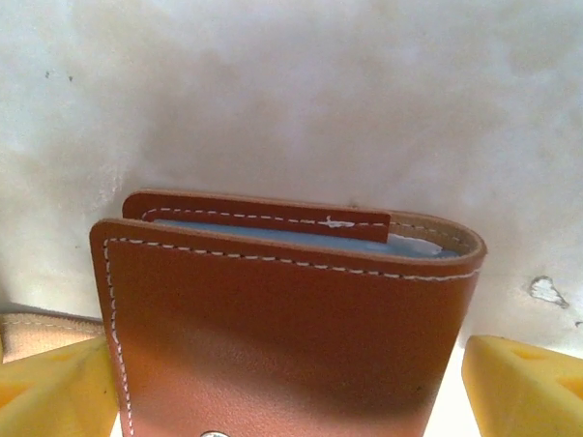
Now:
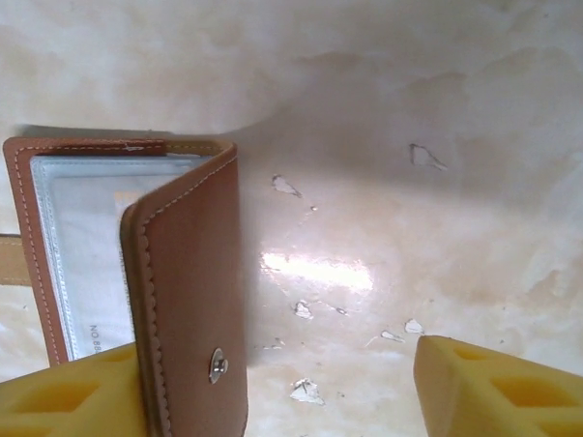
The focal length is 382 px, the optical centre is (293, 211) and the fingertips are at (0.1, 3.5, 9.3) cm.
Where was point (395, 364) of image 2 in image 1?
out of view
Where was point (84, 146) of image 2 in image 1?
[254, 211]
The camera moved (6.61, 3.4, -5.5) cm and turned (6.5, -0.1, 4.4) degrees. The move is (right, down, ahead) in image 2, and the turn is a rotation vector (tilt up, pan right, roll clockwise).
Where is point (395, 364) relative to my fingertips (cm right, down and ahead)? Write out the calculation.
Match in image 1: out of view, so can't triangulate
Depth ≈ 16.7 cm
Right of the camera = (x − centre x) × depth / focal length = (395 − 293) × 16.7 / 382 = 4.5 cm
Down from the camera = (y − centre y) × depth / focal length = (364 − 211) × 16.7 / 382 = 6.7 cm
Offset = (right, down, depth) − fingertips = (4.5, 6.7, 16.7) − (0.1, 3.5, 9.3) = (4.4, 3.2, 7.4) cm
Between the fingers? no
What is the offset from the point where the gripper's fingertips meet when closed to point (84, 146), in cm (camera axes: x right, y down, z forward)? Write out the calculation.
Match in image 1: (254, 211)
Lens distortion: small
With the camera's turn undone = (254, 211) rotated by (-6.5, 0.1, -4.4) degrees = (256, 257)
Shift in x = 256 − 84 = 172 px
Pixels from centre = 256 − 293 = -37 px
Depth = (focal length × move right − pixels from centre × move ahead) / shift = (382 × 6.61 − (-37) × (-5.5)) / 172 = (2525.02 − 203.5) / 172 = 2321.52 / 172 = 13.5 cm
Right of the camera = (x − centre x) × depth / focal length = (84 − 293) × 13.5 / 382 = -7.4 cm
Down from the camera = (y − centre y) × depth / focal length = (146 − 211) × 13.5 / 382 = -2.3 cm
Offset = (right, down, depth) − fingertips = (-7.4, -2.3, 13.5) − (0.1, 3.5, 9.3) = (-7.5, -5.8, 4.2) cm
Between the fingers? no
